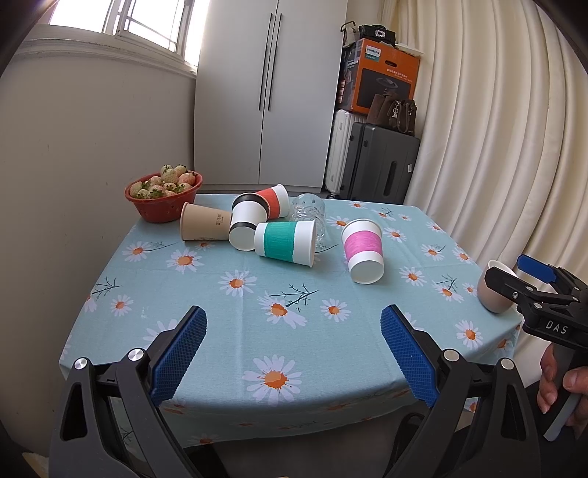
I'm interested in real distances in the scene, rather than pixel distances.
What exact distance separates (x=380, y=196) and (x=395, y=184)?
0.405 feet

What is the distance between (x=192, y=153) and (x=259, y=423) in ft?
5.672

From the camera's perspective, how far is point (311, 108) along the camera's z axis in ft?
4.619

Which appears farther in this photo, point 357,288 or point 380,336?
point 357,288

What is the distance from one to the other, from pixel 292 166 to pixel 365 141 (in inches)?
25.17

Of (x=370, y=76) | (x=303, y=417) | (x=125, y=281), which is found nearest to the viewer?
(x=303, y=417)

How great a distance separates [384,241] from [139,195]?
0.522 m

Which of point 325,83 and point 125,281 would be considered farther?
point 325,83

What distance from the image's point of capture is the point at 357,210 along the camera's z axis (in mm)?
583

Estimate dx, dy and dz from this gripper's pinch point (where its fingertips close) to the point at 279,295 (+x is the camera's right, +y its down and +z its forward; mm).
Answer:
(-22, 35, 184)

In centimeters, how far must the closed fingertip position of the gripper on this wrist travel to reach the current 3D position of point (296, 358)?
13.9

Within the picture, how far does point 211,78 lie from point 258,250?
1.509 m

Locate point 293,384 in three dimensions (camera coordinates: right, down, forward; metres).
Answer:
(-0.002, 0.144, 0.207)

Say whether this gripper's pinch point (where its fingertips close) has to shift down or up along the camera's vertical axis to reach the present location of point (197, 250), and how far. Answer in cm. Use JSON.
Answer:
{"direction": "up", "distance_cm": 2.7}

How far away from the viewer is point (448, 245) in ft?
1.617

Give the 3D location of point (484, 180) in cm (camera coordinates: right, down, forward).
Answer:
(86.4, -30.2, 74.0)

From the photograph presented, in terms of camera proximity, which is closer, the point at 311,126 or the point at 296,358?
the point at 296,358

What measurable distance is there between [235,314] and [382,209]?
0.512 meters

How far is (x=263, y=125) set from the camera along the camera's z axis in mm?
1445

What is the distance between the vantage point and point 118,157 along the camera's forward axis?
0.609m

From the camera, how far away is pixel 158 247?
36.4 centimetres

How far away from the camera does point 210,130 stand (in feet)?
4.585

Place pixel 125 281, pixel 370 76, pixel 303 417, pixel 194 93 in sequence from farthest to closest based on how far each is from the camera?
pixel 194 93
pixel 370 76
pixel 125 281
pixel 303 417

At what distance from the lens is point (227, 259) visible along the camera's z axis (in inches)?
14.39

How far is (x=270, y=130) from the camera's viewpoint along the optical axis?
1472 mm

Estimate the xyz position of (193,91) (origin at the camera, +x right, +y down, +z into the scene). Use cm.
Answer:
(-72.8, -110.4, 122.7)

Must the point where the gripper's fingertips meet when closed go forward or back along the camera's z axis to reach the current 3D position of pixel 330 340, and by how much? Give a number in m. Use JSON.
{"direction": "forward", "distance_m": 0.129}
